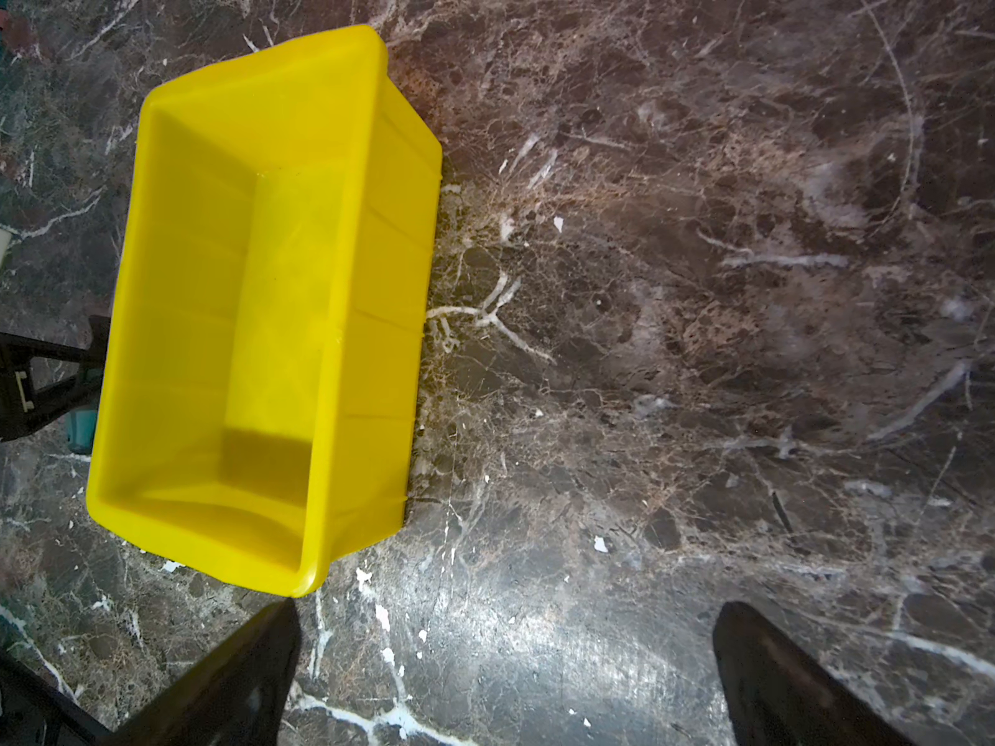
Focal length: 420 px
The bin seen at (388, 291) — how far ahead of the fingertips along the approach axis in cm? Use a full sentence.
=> The along-axis distance from the fingertips to the bin seen at (388, 291) works out to 14.0cm.
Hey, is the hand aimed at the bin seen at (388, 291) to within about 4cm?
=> no
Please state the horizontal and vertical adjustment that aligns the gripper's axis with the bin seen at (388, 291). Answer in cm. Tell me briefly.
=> Go 5.7cm left and 3.2cm up.
